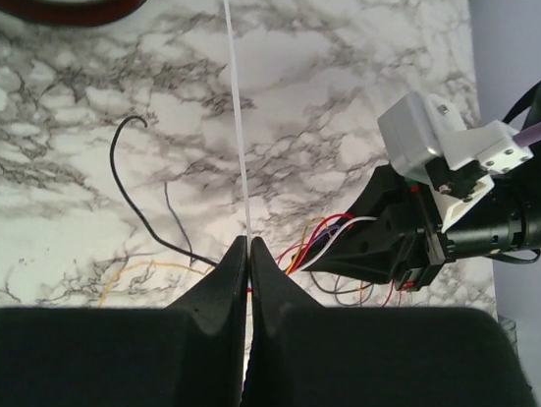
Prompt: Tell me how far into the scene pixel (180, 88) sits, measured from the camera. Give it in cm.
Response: 38.2 centimetres

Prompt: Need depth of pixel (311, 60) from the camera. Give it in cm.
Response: 49.9 centimetres

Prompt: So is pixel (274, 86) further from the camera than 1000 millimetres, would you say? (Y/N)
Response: N

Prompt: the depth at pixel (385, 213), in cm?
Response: 25.4 centimetres

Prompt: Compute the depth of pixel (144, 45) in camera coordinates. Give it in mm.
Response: 361 millimetres

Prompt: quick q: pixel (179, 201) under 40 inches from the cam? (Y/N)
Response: Y

